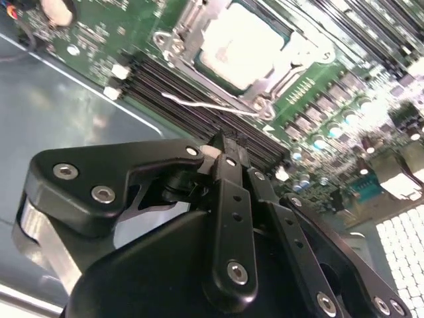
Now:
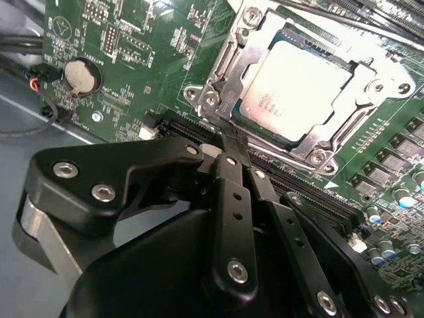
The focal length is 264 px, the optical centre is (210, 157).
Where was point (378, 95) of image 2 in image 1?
[308, 58]
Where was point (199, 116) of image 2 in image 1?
[166, 60]
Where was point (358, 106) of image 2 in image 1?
[293, 66]
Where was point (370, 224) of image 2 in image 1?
[294, 161]
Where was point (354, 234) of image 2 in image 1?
[281, 167]
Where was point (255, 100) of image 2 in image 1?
[213, 51]
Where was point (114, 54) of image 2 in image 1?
out of view
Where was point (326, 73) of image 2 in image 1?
[269, 36]
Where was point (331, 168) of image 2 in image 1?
[269, 114]
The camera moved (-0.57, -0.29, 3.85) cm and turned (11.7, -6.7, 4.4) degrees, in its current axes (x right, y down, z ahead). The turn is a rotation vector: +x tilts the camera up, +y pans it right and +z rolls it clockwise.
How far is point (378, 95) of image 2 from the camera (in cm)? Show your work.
Same point in image 1: (308, 58)
Lens distortion: small
With the camera's turn undone = (308, 58) rotated by (-11.7, 6.7, -4.4) degrees = (332, 104)
Disparity in x = 332 - 378 = -46 px
Pixels from centre = 332 - 210 = 122 px
Depth = (focal length * move right - pixels from centre * move ahead) / disparity = (264 * (-0.57) - 122 * 3.85) / (-46) = (-150.48 - 469.7) / (-46) = -620.18 / (-46) = 13.5 cm
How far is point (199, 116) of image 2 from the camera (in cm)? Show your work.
Same point in image 1: (166, 60)
Lens distortion: small
With the camera's turn undone = (166, 60) rotated by (-11.7, 6.7, -4.4) degrees = (194, 121)
Disparity in x = 194 - 199 = -5 px, too small to triangulate
Depth ~ 15.9 cm
